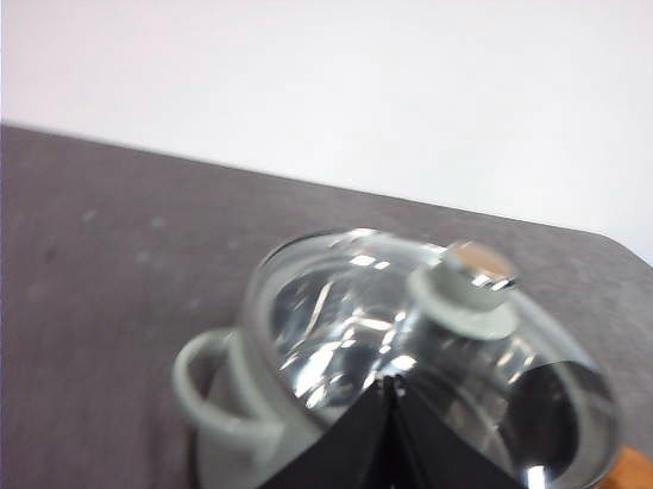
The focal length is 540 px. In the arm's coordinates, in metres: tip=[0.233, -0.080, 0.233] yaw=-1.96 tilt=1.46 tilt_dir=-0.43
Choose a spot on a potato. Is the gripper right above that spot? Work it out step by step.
Potato: at (635, 474)
Going straight down, the gripper lands: below the image
Gap right in the image ≈ 0.283 m
Gap up in the image ≈ 0.226 m
Image right, in the arm's axes = (cos(yaw), sin(yaw)) = (cos(-1.96), sin(-1.96)) = (-0.379, -0.925)
Image up, in the arm's axes = (-sin(yaw), cos(yaw)) = (0.925, -0.379)
Move = gap right · image right + gap up · image up = 0.283 · (-0.379, -0.925) + 0.226 · (0.925, -0.379) = (0.102, -0.347) m
Goal = tip + move = (0.233, -0.080) + (0.102, -0.347) = (0.335, -0.427) m
Length of the move = √(0.102² + (-0.347)²) = 0.362 m
Lined up (within 0.02 m)? 0.362 ≥ 0.02, so no
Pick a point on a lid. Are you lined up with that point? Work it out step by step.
Lid: at (358, 319)
Going straight down, the gripper lands: below the image
Gap right in the image ≈ 0.020 m
Gap up in the image ≈ 0.248 m
Image right, in the arm's axes = (cos(yaw), sin(yaw)) = (cos(-1.96), sin(-1.96)) = (-0.379, -0.925)
Image up, in the arm's axes = (-sin(yaw), cos(yaw)) = (0.925, -0.379)
Move = gap right · image right + gap up · image up = 0.020 · (-0.379, -0.925) + 0.248 · (0.925, -0.379) = (0.222, -0.112) m
Goal = tip + move = (0.233, -0.080) + (0.222, -0.112) = (0.455, -0.192) m
Length of the move = √(0.222² + (-0.112)²) = 0.249 m
Lined up (within 0.02 m)? 0.249 ≥ 0.02, so no
